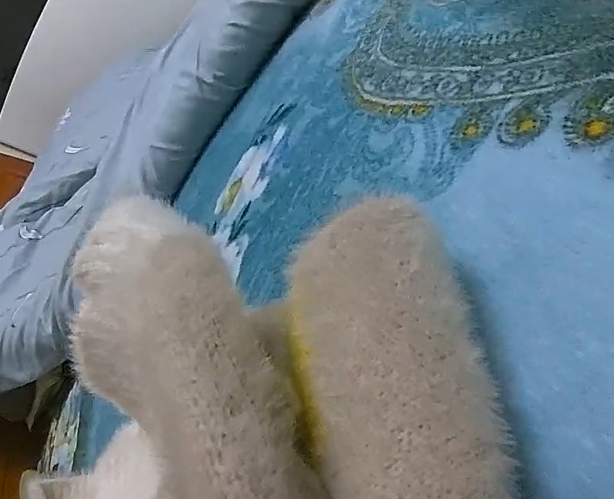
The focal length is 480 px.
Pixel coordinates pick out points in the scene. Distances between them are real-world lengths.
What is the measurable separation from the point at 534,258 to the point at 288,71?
0.326m

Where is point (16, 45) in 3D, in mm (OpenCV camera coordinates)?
(-1117, -884, 1492)

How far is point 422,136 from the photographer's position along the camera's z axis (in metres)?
0.193

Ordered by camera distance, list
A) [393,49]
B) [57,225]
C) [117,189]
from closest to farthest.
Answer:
[393,49], [117,189], [57,225]

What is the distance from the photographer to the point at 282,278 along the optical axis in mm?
243

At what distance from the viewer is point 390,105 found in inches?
8.93

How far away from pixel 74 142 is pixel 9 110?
99.4cm

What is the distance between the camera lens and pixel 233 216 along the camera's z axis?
347mm

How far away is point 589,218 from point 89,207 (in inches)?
28.19

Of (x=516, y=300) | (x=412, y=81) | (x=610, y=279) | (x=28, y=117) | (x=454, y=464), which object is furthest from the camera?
(x=28, y=117)

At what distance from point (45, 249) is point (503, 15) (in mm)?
841

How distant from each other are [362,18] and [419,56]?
0.114 metres

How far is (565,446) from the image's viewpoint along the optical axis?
8.9cm

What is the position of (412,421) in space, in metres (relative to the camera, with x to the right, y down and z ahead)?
(0.021, 0.033, 0.085)

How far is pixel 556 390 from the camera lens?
98 millimetres

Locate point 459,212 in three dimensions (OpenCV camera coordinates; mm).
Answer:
(51, -14, 155)

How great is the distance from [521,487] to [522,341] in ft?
0.125

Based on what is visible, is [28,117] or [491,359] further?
[28,117]

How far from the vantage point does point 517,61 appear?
16.4 centimetres

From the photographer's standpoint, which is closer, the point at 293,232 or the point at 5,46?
the point at 293,232

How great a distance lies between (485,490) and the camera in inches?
2.91

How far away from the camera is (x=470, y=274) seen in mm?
139

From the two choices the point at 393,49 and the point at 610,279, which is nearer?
the point at 610,279
